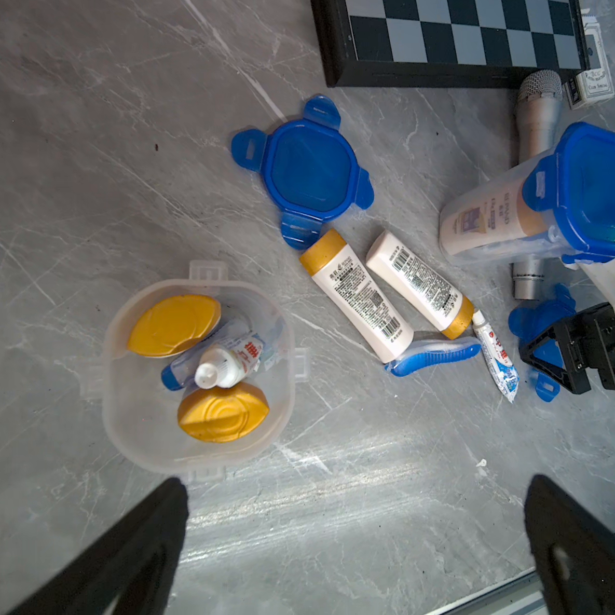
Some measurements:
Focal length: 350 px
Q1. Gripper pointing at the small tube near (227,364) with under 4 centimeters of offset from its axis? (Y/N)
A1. N

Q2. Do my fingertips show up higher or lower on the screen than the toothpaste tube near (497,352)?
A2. lower

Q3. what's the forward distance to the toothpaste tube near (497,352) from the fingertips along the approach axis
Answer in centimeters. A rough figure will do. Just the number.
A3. 24

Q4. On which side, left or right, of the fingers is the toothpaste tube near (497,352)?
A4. right

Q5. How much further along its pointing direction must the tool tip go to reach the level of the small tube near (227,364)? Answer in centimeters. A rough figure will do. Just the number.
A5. 7

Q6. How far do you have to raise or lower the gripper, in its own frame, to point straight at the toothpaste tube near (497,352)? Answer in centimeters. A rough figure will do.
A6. down by 12

